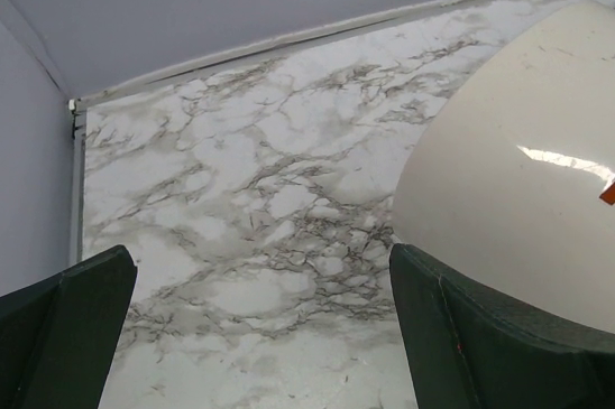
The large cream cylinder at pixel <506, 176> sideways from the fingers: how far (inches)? 5.5in right
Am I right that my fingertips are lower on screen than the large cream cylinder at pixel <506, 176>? Yes
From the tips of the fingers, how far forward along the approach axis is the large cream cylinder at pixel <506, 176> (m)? Approximately 0.092m
